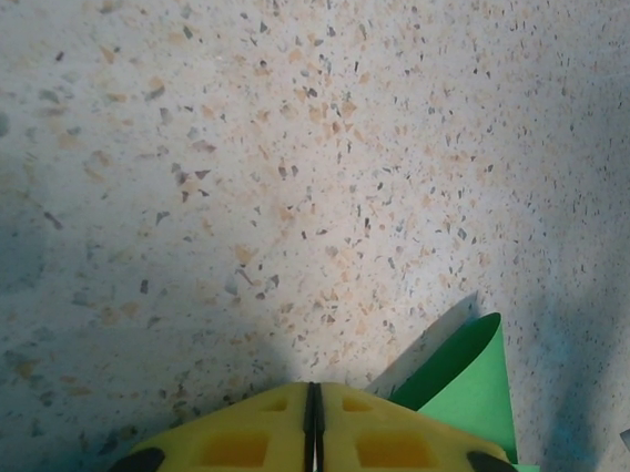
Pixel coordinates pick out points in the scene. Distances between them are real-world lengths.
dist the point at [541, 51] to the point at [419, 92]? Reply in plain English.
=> ~8.7 centimetres
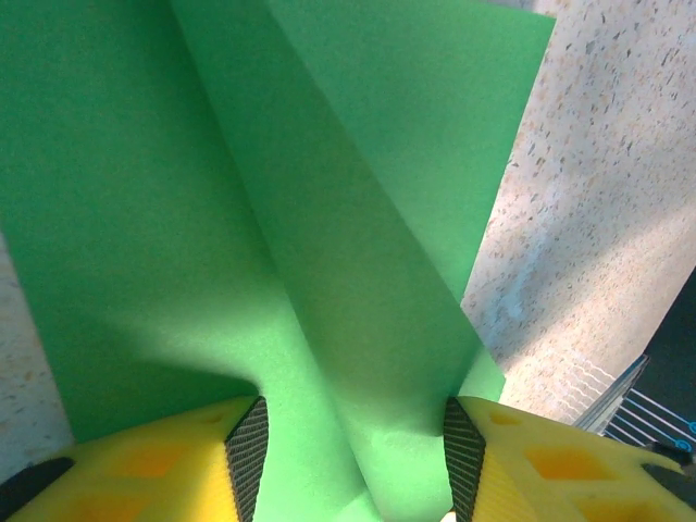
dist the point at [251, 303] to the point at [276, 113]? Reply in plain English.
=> ~3.5 centimetres
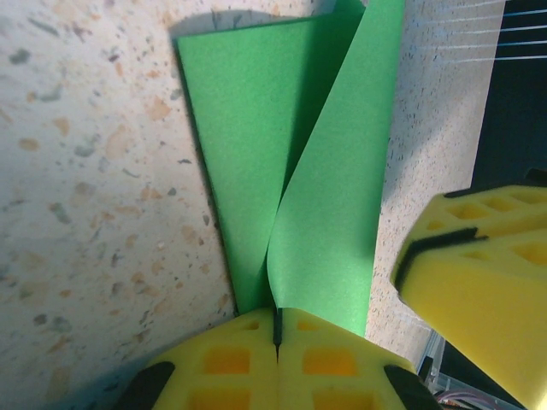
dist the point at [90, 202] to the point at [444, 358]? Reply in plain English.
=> ~84.4 centimetres
